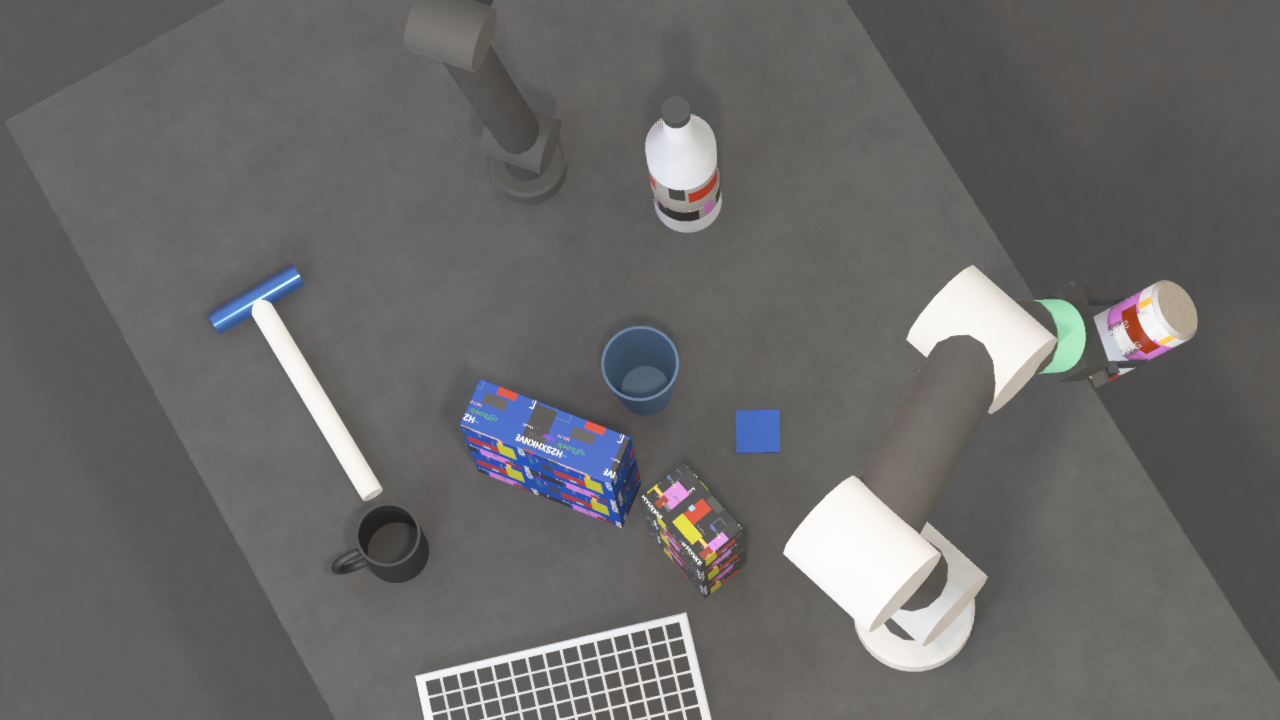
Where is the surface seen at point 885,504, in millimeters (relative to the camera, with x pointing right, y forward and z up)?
(227, 3352, -134)

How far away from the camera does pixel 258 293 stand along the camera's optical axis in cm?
402.7

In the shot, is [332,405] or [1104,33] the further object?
[1104,33]

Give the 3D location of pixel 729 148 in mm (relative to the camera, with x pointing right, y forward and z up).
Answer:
(101, 4071, 238)

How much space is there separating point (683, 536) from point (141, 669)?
1148mm

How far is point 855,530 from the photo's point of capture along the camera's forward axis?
3.318 meters

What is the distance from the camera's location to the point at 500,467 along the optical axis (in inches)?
154.09

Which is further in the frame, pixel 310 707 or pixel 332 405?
pixel 310 707

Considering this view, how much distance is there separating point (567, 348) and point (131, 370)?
3.170 feet

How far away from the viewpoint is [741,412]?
13.068 ft

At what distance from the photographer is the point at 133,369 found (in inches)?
188.24

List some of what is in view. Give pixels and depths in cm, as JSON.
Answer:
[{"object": "bottle", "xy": [683, 168], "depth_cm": 385.4}, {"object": "box", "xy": [551, 453], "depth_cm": 377.5}]

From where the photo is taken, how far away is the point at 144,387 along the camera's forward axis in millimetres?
4774

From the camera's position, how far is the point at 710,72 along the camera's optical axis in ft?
13.440

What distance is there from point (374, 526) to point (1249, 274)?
1371mm

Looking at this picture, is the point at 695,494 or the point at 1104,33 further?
the point at 1104,33

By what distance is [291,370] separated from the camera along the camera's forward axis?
4004mm

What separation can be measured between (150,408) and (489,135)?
1.003 m
